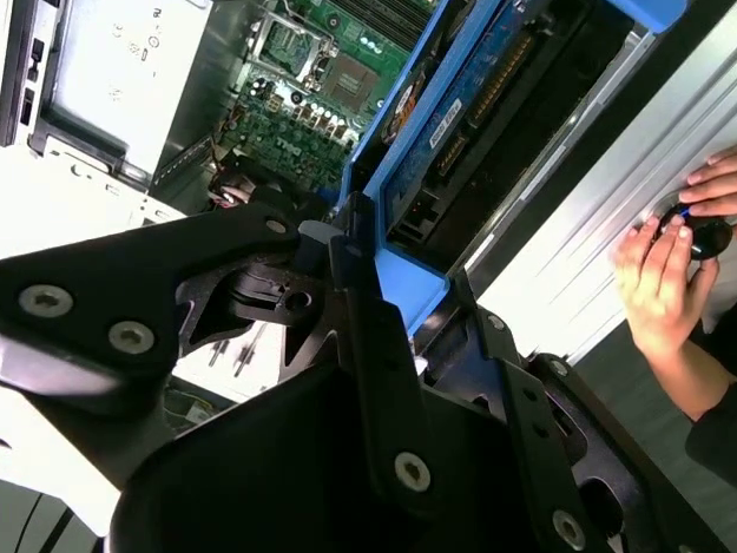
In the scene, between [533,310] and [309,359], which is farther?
[533,310]

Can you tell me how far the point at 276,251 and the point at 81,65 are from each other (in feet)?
0.96

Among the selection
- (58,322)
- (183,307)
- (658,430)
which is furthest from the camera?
(658,430)

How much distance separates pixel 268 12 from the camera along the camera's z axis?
38.4cm

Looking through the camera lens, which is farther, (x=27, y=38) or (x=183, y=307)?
(x=27, y=38)

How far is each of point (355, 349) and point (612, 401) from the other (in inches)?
75.58

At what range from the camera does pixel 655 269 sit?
0.48m

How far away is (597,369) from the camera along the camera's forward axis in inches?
65.27

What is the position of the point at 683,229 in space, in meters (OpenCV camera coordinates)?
(0.314, -0.047, 0.460)

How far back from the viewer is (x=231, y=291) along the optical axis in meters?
0.10

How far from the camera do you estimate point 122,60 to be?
0.30 metres

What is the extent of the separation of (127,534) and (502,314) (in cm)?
56.5

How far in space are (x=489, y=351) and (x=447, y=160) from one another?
0.170 feet

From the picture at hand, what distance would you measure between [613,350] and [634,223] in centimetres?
127.0

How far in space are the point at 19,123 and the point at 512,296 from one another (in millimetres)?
502

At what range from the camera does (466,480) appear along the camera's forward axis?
0.07 metres

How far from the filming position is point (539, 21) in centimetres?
10.6

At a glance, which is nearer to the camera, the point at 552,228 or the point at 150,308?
the point at 150,308

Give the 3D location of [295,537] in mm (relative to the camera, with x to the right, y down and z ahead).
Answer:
(-9, 33, 58)

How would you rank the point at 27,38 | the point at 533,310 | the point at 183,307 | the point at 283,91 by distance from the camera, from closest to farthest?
the point at 183,307
the point at 27,38
the point at 283,91
the point at 533,310

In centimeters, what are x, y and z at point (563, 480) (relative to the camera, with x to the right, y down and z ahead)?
(3.4, 3.5, 8.0)

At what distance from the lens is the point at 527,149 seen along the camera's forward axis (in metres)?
0.12

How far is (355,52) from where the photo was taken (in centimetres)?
41.9
